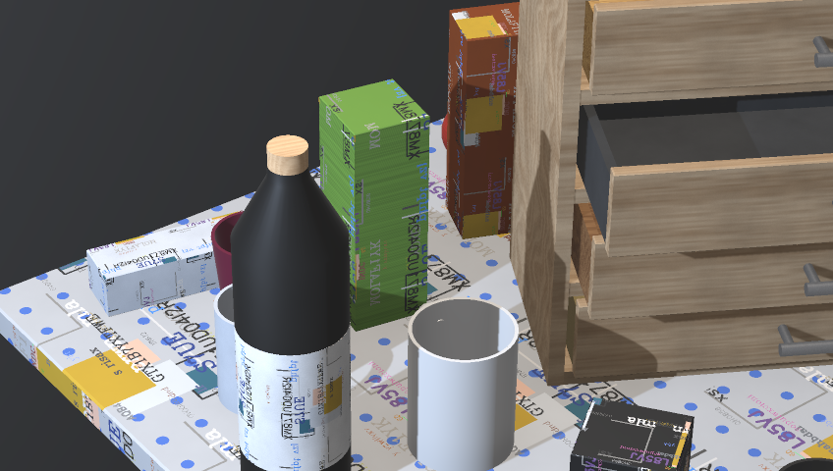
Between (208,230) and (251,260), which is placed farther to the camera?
(208,230)

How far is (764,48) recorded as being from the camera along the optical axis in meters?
1.724

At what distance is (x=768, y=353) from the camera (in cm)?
189.2

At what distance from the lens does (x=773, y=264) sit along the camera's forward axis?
1786 millimetres

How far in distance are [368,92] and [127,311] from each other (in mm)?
295

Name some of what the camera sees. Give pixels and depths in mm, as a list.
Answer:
- bottle (292, 321): 1653 mm

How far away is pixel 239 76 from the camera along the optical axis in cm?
219.2

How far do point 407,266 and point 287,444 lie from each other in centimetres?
27.8

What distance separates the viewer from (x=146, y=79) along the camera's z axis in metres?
2.122

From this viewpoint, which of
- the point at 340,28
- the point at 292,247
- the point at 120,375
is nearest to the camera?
the point at 292,247

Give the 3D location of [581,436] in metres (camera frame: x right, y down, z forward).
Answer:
(0.111, 0.135, 1.513)

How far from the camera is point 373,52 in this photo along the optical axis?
2.290 meters

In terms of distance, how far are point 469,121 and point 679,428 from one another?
555mm

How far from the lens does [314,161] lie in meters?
2.309

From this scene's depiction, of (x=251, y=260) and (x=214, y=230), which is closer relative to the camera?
(x=251, y=260)

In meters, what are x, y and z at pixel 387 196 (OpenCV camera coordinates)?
(-0.024, -0.033, 1.894)

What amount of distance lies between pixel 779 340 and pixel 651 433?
400mm

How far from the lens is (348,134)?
1856 mm
